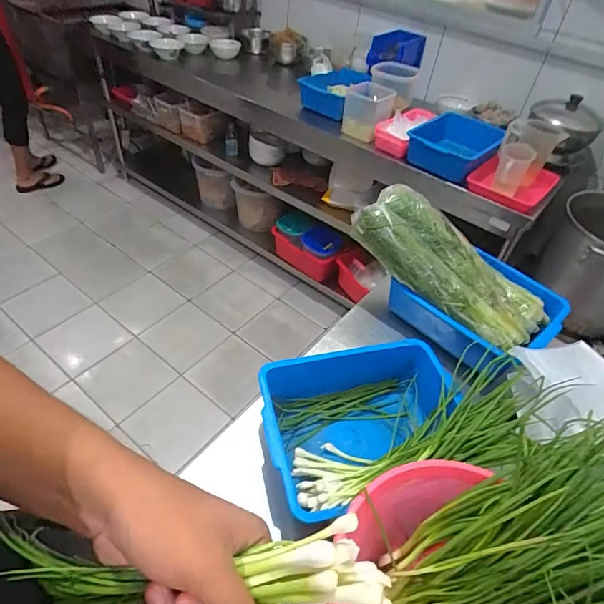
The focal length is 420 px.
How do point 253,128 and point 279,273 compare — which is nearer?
point 253,128

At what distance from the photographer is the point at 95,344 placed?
75.01 inches

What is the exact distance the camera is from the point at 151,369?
186.2 centimetres

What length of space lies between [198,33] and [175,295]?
1.225 meters

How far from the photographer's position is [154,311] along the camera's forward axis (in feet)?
6.591

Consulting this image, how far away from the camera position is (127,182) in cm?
266.6

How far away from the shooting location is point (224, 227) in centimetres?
235.1

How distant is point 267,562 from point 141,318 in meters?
1.882

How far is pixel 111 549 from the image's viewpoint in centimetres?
26.9

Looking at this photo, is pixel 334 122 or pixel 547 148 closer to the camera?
pixel 547 148

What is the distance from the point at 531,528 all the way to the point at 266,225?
181.7 centimetres

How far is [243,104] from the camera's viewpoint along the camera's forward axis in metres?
1.776

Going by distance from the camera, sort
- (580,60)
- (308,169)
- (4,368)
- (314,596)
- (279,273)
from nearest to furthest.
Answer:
(314,596) → (4,368) → (580,60) → (308,169) → (279,273)

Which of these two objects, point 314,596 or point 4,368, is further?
point 4,368

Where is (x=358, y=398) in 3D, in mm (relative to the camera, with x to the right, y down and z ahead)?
(98, 169, 742)

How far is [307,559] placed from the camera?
250mm

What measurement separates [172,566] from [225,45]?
7.951 feet

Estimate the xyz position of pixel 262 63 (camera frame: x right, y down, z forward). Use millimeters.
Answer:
(-210, -1265, 2251)

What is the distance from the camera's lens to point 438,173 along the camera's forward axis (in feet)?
4.446

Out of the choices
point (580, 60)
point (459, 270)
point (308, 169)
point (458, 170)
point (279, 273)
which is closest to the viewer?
point (459, 270)

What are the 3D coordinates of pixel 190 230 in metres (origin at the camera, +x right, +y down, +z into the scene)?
(-0.631, -0.401, 2.393)

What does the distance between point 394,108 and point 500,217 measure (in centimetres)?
58.9

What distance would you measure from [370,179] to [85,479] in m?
1.623
